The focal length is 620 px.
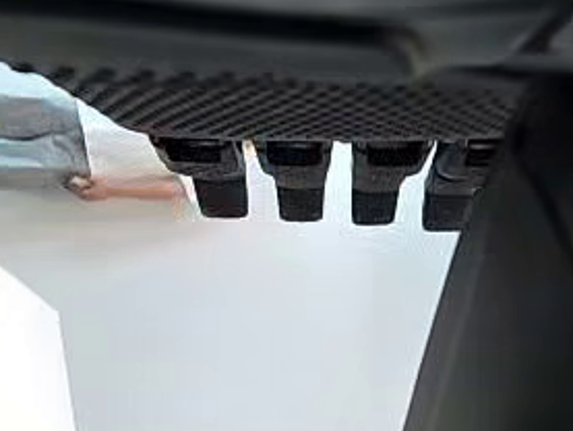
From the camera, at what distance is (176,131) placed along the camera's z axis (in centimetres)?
9.6

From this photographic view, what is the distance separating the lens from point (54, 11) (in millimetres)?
54

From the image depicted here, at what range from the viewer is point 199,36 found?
0.179 feet

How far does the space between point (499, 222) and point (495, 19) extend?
1.6 cm

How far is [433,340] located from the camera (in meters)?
0.06

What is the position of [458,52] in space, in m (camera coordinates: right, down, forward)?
(0.014, -0.013, 0.051)

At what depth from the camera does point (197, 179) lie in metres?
0.14

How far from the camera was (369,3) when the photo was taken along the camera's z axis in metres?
0.05

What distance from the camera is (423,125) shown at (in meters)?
0.07

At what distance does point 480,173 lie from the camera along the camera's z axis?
0.12 m

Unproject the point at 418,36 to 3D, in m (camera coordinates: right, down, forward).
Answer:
(0.011, -0.014, 0.051)

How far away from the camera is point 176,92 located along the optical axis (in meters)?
0.08

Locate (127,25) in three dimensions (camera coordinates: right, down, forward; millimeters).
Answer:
(-13, -15, 54)
